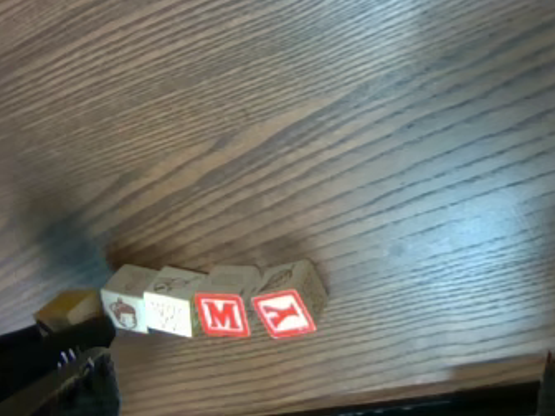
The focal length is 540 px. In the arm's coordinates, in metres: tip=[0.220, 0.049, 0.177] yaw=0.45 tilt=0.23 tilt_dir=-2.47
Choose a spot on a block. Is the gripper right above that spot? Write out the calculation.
Block: at (288, 301)
Going straight down, the gripper lands at: (413, 80)
Gap right in the image ≈ -0.057 m
Gap up in the image ≈ -0.121 m
Image right, in the arm's axes = (cos(yaw), sin(yaw)) = (cos(0.45), sin(0.45)) = (0.900, 0.435)
Image up, in the arm's axes = (-sin(yaw), cos(yaw)) = (-0.435, 0.900)
Move = gap right × image right + gap up × image up = -0.057 × (0.900, 0.435) + (-0.121) × (-0.435, 0.900) = (0.001, -0.134) m
Goal = tip + move = (0.220, 0.049) + (0.001, -0.134) = (0.221, -0.085) m
Distance to move = √(0.001² + (-0.134)²) = 0.134 m
Lined up (within 0.02 m)? 0.134 ≥ 0.02, so no
